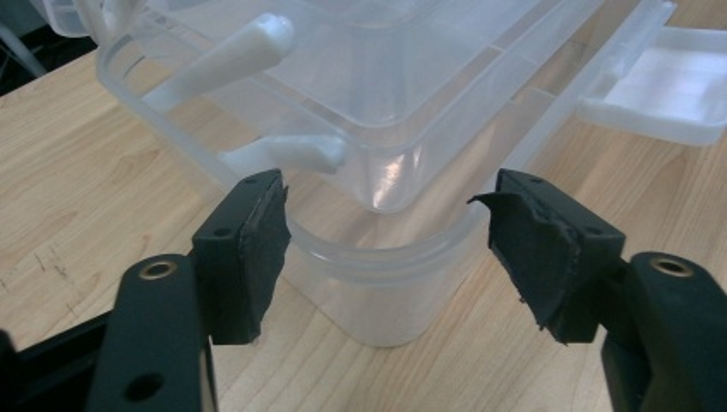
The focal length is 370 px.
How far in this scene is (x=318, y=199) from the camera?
0.791 feet

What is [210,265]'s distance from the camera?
74 mm

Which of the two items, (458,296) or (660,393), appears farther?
(458,296)

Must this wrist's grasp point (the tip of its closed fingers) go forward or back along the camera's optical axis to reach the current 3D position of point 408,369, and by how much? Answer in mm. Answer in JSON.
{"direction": "forward", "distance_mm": 64}

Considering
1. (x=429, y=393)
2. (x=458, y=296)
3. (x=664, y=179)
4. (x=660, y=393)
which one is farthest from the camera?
(x=664, y=179)

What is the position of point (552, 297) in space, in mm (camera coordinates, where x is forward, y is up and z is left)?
(79, -20, -41)

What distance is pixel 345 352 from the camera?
183 millimetres

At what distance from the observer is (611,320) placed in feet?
0.23

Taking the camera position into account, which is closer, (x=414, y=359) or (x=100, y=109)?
(x=414, y=359)

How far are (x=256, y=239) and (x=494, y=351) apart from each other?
14.6cm

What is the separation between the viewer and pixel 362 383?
6.86 inches

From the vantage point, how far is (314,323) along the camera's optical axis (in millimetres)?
193

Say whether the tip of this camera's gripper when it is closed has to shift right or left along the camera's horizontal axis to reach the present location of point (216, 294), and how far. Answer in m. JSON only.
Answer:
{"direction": "left", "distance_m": 0.041}

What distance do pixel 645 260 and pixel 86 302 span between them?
0.841 ft

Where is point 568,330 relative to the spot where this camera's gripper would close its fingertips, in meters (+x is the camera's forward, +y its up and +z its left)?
(-0.035, -0.020, -0.033)

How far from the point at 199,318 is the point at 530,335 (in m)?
0.17

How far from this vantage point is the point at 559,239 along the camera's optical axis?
3.02 inches

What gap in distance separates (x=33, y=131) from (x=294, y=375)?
303mm

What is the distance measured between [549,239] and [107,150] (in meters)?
0.32

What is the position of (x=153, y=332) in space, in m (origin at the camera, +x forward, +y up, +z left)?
(0.057, -0.020, 0.032)

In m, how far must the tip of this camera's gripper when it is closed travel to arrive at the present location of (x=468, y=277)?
0.11

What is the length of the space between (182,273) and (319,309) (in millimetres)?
132

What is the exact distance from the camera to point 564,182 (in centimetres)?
23.4

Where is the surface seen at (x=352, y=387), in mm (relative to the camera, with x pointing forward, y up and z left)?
(174, -85, 4)

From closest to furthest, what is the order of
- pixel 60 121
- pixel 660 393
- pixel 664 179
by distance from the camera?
pixel 660 393 → pixel 664 179 → pixel 60 121

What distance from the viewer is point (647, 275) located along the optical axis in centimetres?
6.6

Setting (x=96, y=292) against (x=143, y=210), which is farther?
(x=143, y=210)
